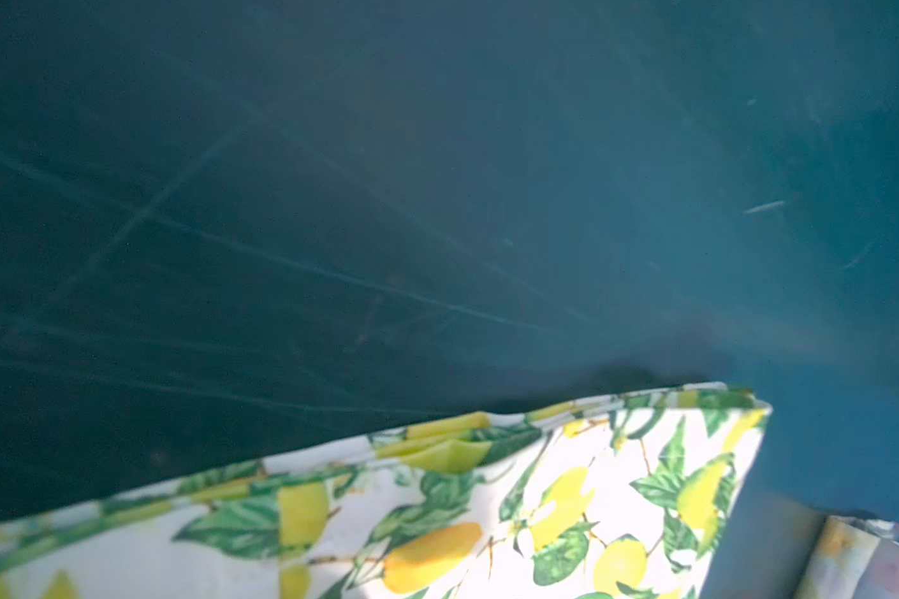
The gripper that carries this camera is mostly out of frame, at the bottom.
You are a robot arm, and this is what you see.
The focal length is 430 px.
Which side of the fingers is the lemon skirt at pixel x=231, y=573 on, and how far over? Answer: 3.4 cm left
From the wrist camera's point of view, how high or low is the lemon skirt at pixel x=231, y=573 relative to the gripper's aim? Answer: 2.7 cm up
